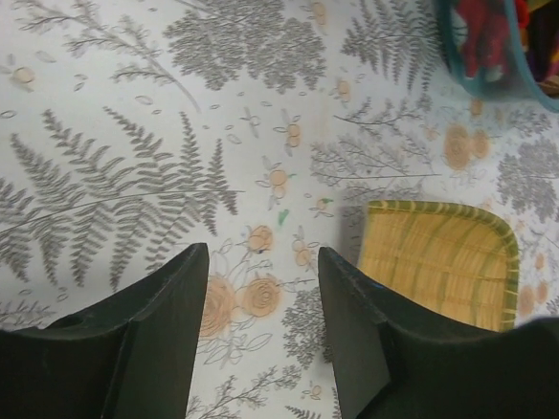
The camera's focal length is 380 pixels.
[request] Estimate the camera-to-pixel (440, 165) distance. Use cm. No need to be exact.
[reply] 36
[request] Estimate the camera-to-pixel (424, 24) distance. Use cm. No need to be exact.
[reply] 35
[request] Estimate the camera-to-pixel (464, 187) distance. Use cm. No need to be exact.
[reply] 38
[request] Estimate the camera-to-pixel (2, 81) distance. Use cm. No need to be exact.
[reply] 17
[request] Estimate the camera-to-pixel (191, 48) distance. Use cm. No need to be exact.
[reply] 23
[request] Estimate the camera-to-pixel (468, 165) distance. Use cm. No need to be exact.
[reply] 39
